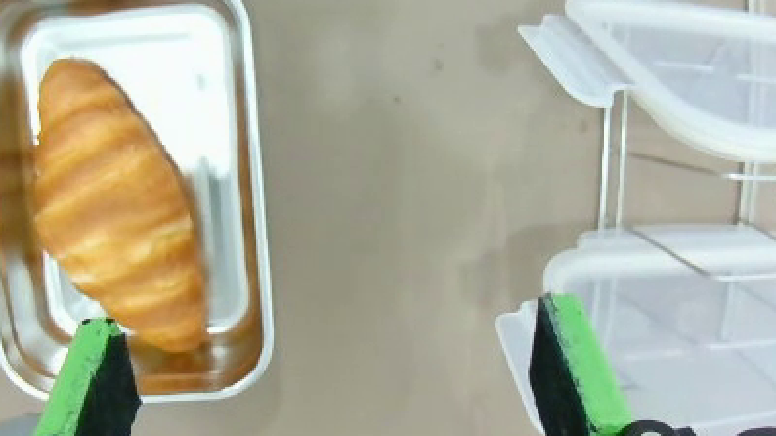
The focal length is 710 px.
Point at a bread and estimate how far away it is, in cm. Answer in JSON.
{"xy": [116, 223], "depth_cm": 29.6}
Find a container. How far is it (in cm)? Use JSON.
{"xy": [165, 28], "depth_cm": 32.7}
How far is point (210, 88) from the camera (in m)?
0.33
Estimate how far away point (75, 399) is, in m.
0.11
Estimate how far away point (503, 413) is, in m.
0.37
